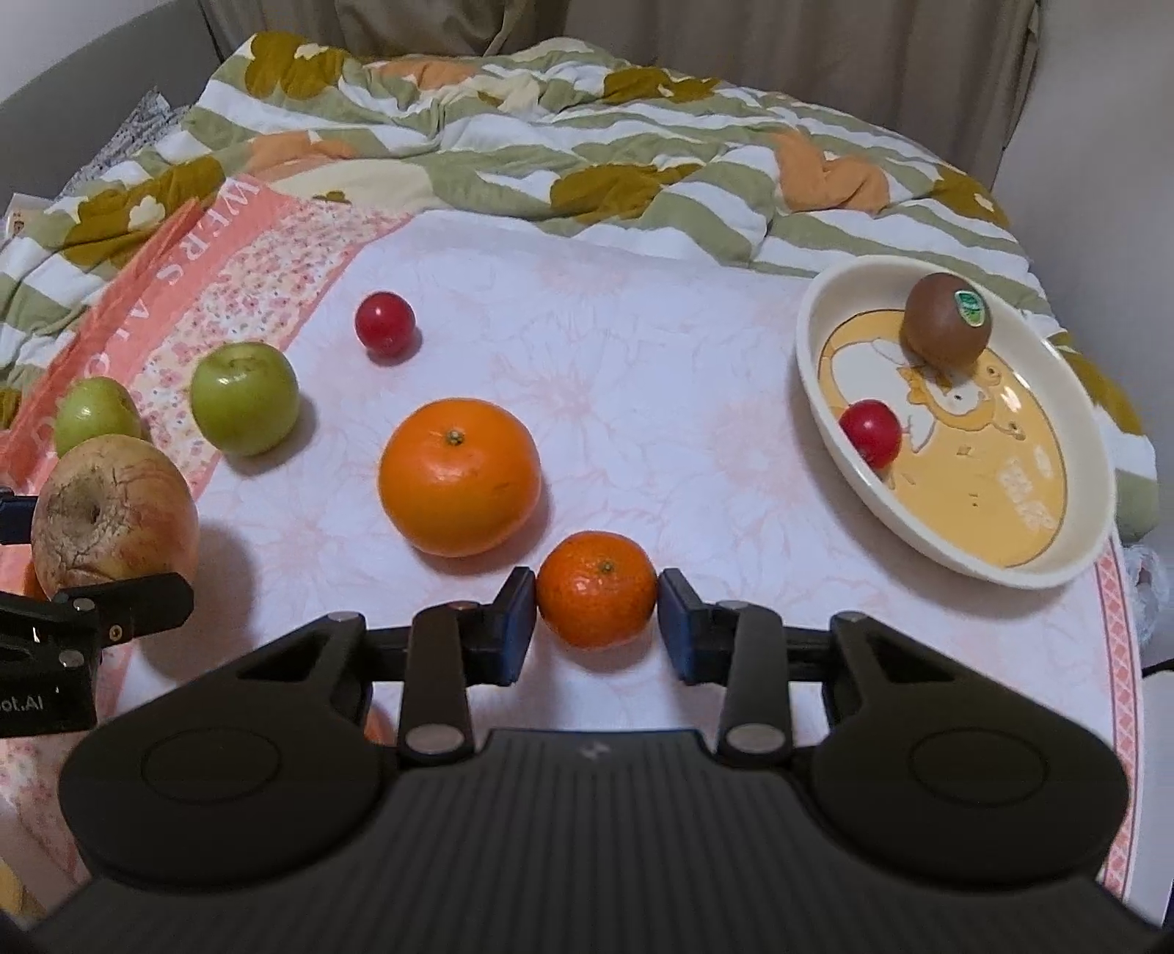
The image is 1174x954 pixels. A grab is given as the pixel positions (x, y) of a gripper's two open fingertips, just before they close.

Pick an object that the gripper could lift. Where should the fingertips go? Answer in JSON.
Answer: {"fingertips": [[366, 532], [566, 462]]}

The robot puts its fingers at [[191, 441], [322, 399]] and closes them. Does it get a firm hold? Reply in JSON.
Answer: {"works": true}

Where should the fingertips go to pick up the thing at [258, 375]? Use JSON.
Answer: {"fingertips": [[183, 435], [333, 392]]}

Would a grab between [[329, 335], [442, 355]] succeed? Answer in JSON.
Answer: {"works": true}

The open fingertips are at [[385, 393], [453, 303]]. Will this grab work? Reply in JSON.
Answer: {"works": false, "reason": "slips"}

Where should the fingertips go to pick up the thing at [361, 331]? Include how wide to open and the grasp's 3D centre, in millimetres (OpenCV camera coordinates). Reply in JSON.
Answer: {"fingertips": [[340, 354], [437, 318]], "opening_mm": 52, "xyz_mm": [-101, -57, 254]}

